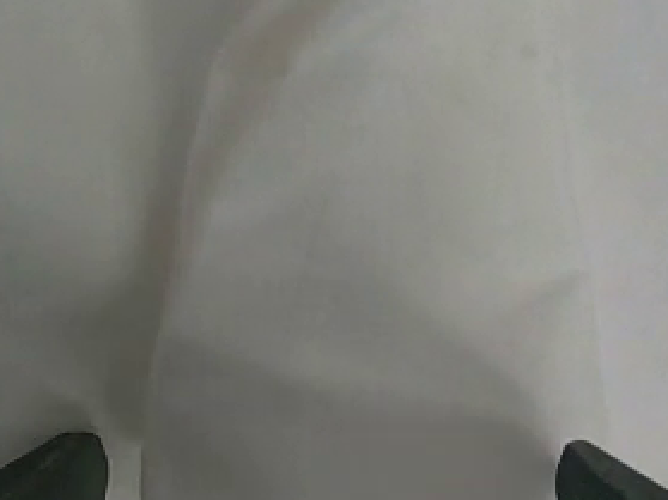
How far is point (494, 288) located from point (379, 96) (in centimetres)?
4.0

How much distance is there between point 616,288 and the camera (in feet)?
0.57

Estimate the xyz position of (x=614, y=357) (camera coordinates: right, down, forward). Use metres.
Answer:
(0.055, 0.021, 0.182)

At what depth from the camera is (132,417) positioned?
15.2cm

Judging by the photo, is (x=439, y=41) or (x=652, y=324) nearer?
(x=439, y=41)

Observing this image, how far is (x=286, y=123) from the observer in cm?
13.8

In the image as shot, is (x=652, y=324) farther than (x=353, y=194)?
Yes

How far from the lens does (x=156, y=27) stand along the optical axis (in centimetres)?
12.6

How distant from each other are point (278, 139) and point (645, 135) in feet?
0.21

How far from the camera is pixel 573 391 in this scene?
17.8 centimetres

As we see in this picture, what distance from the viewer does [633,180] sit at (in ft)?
0.53

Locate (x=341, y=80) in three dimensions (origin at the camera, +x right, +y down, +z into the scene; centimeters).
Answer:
(0.1, -2.4, 13.7)

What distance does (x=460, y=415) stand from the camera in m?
0.17

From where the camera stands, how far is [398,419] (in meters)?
0.16

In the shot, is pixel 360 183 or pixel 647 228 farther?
pixel 647 228

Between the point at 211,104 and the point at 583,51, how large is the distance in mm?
58

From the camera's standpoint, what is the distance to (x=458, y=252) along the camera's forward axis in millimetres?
156

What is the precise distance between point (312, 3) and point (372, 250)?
40mm

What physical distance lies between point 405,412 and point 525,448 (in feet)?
0.09

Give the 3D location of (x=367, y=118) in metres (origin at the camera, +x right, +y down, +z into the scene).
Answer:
(0.005, -0.019, 0.141)

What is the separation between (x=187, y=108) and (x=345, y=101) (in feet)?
0.08
